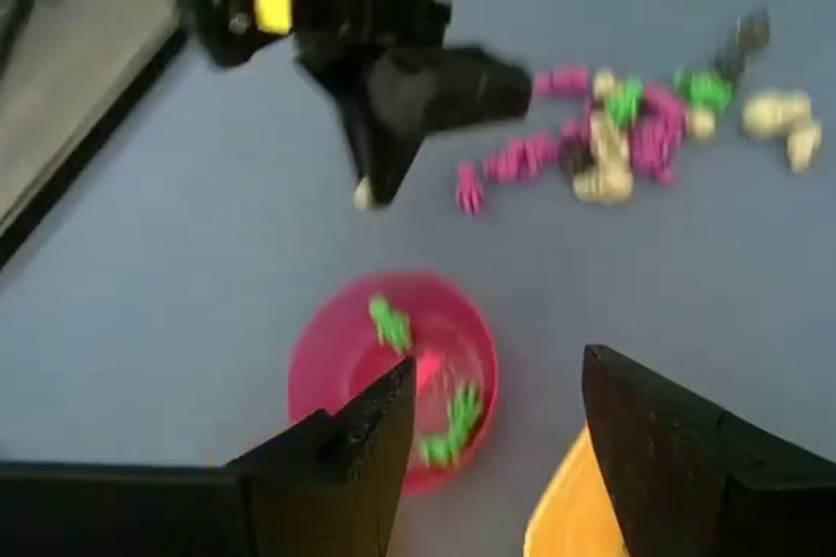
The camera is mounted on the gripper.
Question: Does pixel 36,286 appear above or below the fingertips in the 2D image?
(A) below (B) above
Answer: (B)

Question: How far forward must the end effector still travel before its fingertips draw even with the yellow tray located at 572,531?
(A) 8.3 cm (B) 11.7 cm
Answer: (A)

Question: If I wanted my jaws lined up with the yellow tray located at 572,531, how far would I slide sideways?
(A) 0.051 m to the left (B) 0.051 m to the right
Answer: (B)

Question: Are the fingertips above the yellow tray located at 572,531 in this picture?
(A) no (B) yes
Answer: (B)

